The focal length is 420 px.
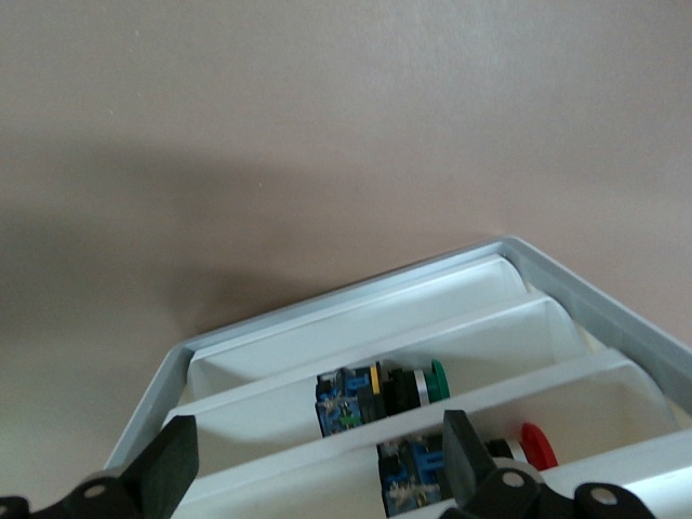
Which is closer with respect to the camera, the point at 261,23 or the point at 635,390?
the point at 635,390

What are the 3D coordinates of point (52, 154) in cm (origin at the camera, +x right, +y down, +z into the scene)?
(-20.1, -7.4, 28.0)

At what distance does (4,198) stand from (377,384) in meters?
0.285

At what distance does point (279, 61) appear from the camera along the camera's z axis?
270 millimetres

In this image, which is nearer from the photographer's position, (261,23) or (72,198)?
(261,23)

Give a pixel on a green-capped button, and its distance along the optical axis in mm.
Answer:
(433, 380), 242 mm

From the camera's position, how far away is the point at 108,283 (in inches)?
12.57

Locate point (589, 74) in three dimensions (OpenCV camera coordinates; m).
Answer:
(0.166, -0.131, 0.286)

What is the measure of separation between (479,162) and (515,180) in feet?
0.104

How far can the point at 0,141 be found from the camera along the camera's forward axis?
27.5 centimetres

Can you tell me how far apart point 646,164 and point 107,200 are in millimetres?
397

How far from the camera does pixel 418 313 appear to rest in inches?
12.27

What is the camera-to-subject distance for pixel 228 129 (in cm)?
28.3

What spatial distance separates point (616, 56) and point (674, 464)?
26.4 cm

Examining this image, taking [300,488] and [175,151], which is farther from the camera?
[175,151]

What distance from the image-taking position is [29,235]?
300mm

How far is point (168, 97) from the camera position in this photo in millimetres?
273

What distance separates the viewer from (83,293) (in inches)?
12.62
